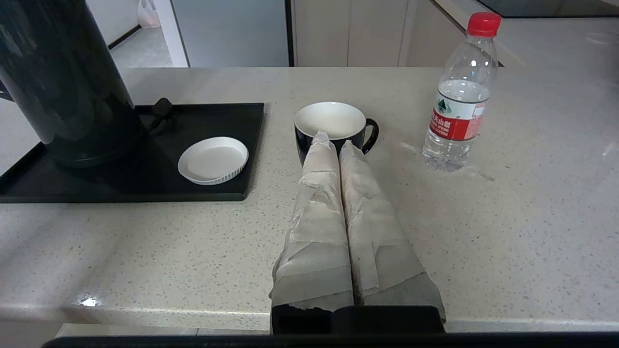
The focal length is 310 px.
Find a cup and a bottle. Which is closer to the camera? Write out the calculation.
Cup: at (334, 123), depth ≈ 43.9 cm
Bottle: at (459, 97), depth ≈ 38.5 cm
Depths: 38.5 < 43.9
Closer: bottle
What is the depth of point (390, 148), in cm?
49.4
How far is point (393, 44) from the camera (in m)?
1.94
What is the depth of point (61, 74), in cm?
39.8
